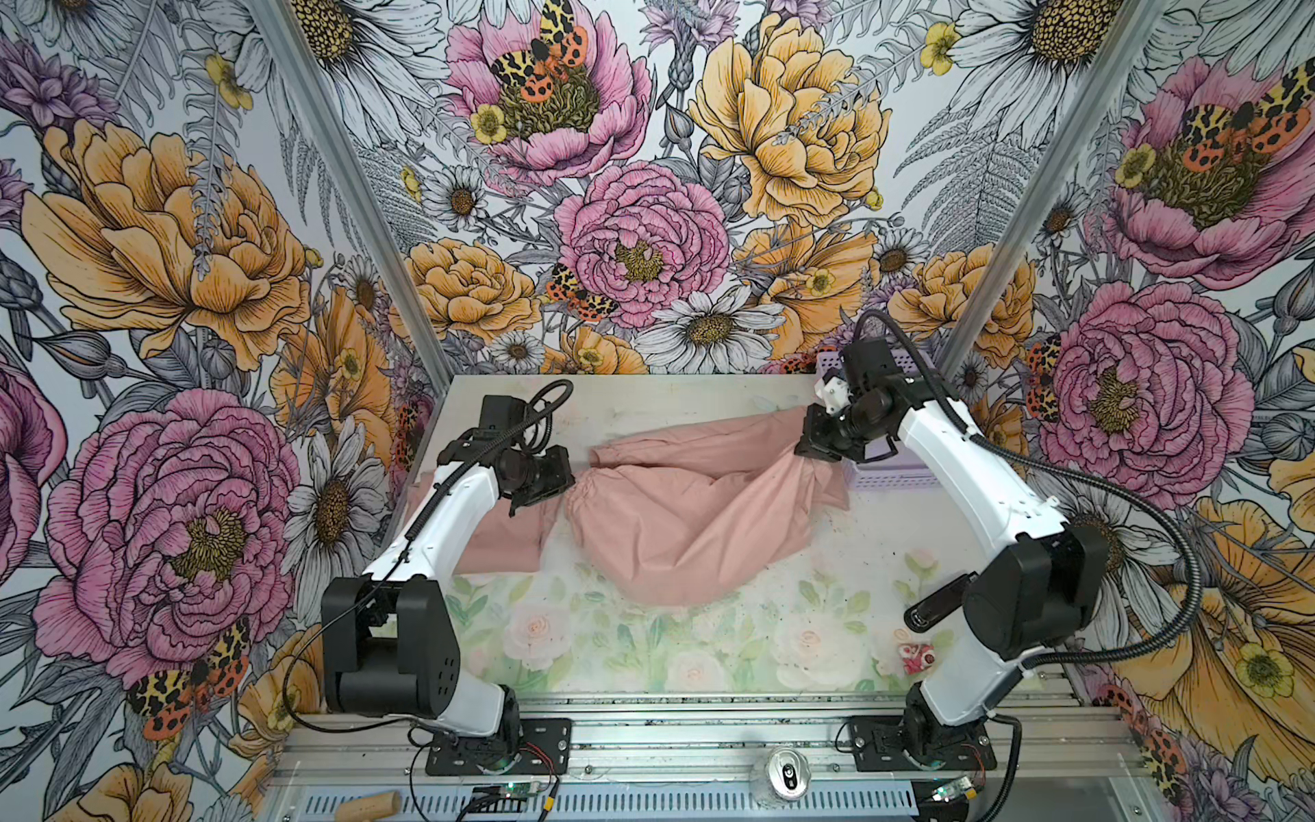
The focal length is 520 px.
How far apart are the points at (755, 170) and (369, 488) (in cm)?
91.0
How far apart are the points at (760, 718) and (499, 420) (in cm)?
58.7
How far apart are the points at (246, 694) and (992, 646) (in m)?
0.90
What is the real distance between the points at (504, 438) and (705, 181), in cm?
58.2
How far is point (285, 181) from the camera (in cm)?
76.5
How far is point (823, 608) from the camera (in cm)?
88.9
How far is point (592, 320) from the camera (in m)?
1.15
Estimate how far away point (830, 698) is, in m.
0.82
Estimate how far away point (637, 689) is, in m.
0.81
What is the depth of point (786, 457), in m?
0.86
